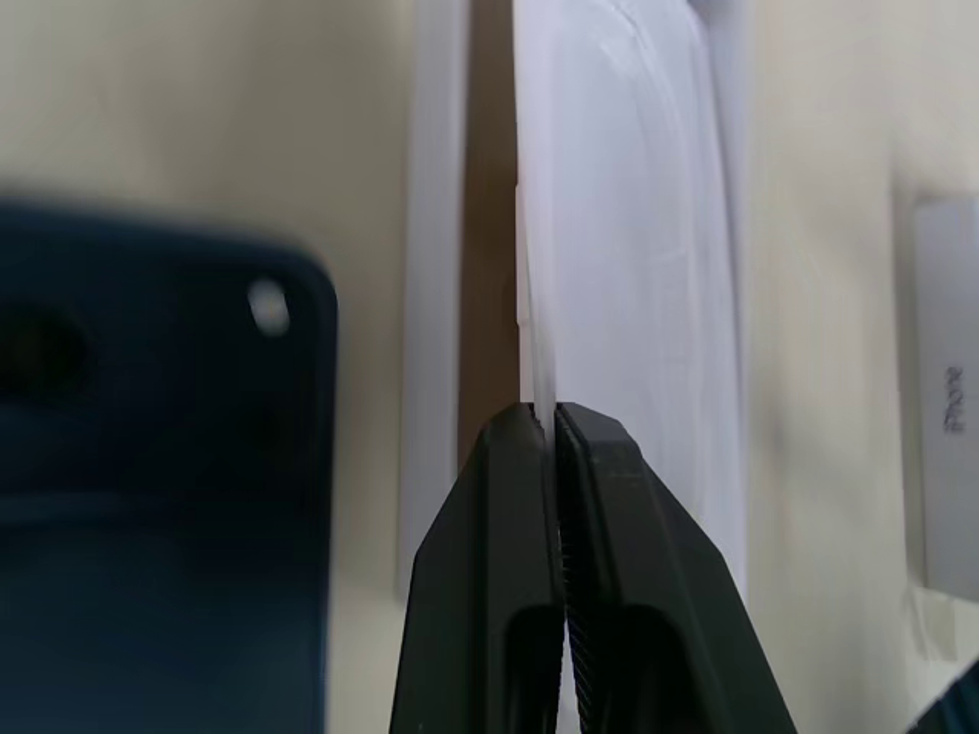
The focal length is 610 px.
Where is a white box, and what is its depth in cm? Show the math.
Location: (943, 240)
Edges: (946, 201), (946, 592)
Apparent size = 592 - 201 = 391 px
True size ~ 17.8 cm
Distance = focal length * true size / apparent size = 610 * 17.8 / 391 = 27.8 cm
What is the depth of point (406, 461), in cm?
12.8
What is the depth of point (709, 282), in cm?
17.6
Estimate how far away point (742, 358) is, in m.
0.190
